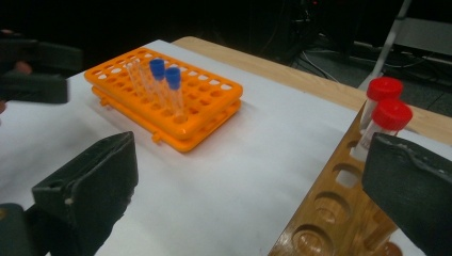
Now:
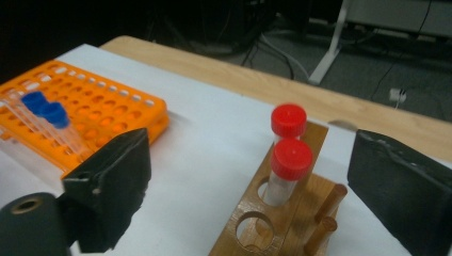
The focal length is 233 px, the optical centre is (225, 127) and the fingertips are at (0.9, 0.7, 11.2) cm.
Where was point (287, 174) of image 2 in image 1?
[391, 123]
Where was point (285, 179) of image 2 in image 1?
[386, 130]
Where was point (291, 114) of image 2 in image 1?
[388, 84]
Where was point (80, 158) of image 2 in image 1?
[177, 120]
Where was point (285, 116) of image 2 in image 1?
[382, 85]
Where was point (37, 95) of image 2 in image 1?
[160, 61]
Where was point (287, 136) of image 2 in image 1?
[386, 98]
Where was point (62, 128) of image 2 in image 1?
[174, 89]
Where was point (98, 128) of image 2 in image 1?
[186, 101]
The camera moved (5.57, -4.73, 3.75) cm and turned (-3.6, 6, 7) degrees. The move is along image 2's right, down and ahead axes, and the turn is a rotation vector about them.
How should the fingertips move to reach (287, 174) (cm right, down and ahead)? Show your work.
In image 1: (391, 123)
Lens distortion: small
Without the rotation = (391, 123) rotated by (3.6, -6, -7) degrees = (355, 91)
Shift in y = 91 - 174 = -83 px
Pixels from centre = 91 - 127 = -36 px
Depth = (focal length * move down - pixels from centre * move ahead) / shift = (233 * (-4.73) - (-36) * 3.75) / (-83) = (-1102.09 - (-135)) / (-83) = -967.09 / (-83) = 11.7 cm
Right of the camera = (x - centre x) * depth / focal length = (287 - 225) * 11.7 / 233 = 3.1 cm
Down from the camera = (y - centre y) * depth / focal length = (174 - 127) * 11.7 / 233 = 2.4 cm
From the fingertips = (right, down, depth) - fingertips = (3.1, 2.4, 11.7) - (0.9, 0.7, 11.2) = (2.2, 1.7, 0.5) cm
Would the fingertips close on that exact spot? maybe
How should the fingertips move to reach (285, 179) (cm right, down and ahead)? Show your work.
In image 1: (386, 130)
Lens distortion: small
Without the rotation = (386, 130) rotated by (3.6, -6, -7) degrees = (351, 99)
Shift in y = 99 - 179 = -80 px
Pixels from centre = 99 - 127 = -28 px
Depth = (focal length * move down - pixels from centre * move ahead) / shift = (233 * (-4.73) - (-28) * 3.75) / (-80) = (-1102.09 - (-105)) / (-80) = -997.09 / (-80) = 12.5 cm
Right of the camera = (x - centre x) * depth / focal length = (285 - 225) * 12.5 / 233 = 3.2 cm
Down from the camera = (y - centre y) * depth / focal length = (179 - 127) * 12.5 / 233 = 2.8 cm
From the fingertips = (right, down, depth) - fingertips = (3.2, 2.8, 12.5) - (0.9, 0.7, 11.2) = (2.3, 2.1, 1.3) cm
Would the fingertips close on that exact spot? no
